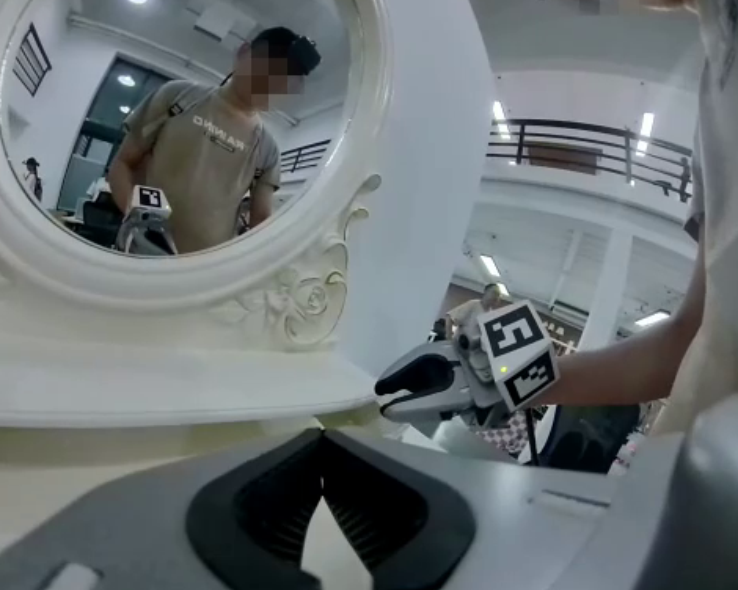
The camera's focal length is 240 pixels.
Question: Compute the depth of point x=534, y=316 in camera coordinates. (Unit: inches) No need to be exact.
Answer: 9

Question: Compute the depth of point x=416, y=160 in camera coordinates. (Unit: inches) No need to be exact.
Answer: 20

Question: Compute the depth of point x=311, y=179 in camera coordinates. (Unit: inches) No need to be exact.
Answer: 13

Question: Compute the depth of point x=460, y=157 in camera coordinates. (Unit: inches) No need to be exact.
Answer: 28

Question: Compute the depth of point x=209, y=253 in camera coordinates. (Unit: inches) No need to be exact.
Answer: 9

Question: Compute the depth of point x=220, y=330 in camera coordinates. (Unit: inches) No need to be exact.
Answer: 10

